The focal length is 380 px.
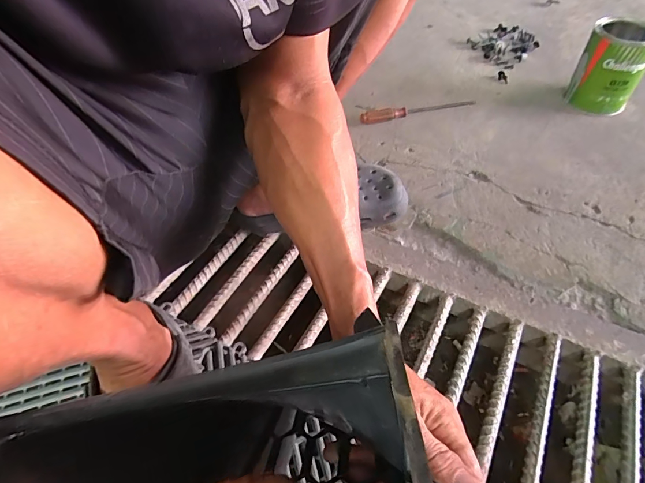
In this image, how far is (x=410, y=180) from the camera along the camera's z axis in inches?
25.07

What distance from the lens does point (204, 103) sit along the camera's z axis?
1.085 feet

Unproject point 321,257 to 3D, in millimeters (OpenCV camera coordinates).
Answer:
(0, 14, 321)

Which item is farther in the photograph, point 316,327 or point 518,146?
point 518,146

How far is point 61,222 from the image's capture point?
17.2cm

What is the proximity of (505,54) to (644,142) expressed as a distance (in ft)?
1.232

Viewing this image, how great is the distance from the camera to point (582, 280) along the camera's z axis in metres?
0.504

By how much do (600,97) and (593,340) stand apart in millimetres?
498

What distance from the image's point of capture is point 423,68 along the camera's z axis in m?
0.860

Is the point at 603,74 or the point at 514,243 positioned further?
the point at 603,74

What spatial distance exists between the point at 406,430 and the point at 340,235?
0.693 feet

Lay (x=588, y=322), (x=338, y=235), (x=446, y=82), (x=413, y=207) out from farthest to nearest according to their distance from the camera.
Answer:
1. (x=446, y=82)
2. (x=413, y=207)
3. (x=588, y=322)
4. (x=338, y=235)

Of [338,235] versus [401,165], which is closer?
[338,235]

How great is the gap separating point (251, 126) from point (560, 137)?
24.37 inches

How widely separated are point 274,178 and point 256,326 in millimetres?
349

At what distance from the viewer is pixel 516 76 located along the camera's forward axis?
812 millimetres

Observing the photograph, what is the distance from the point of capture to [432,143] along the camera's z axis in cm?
67.7

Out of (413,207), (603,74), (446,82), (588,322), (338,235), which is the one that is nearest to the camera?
(338,235)

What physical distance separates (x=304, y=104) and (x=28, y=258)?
22.5 cm

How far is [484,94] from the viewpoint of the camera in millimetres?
779

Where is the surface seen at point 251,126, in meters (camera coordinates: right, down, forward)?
(-0.061, -0.100, 0.337)

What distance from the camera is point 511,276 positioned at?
524 mm

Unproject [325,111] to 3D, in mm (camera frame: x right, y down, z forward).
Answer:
(4, -109, 321)
